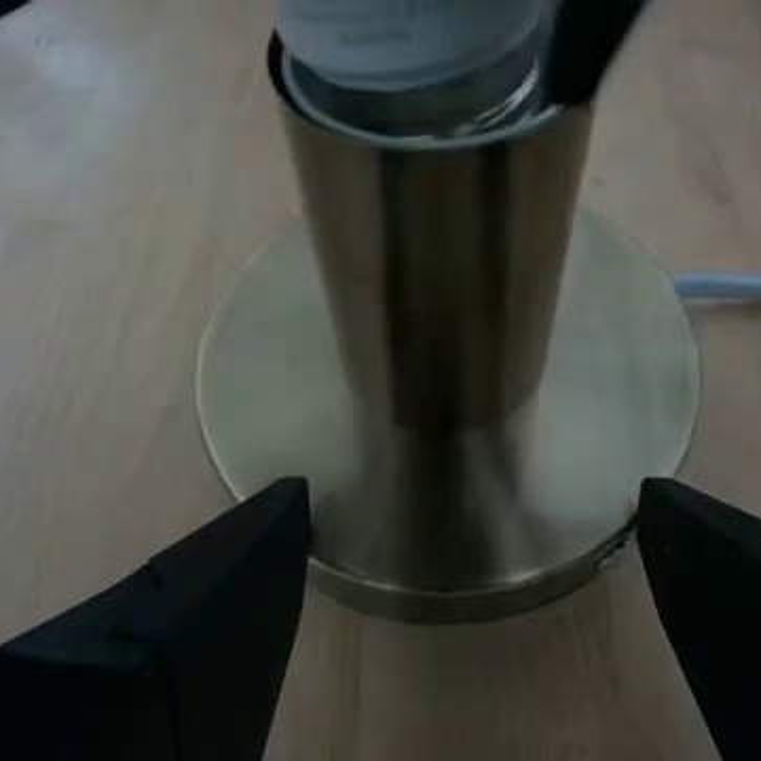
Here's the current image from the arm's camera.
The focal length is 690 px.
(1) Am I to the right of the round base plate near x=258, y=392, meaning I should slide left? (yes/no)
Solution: Yes.
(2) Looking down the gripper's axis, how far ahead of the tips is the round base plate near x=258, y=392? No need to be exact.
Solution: About 42 millimetres, forward only.
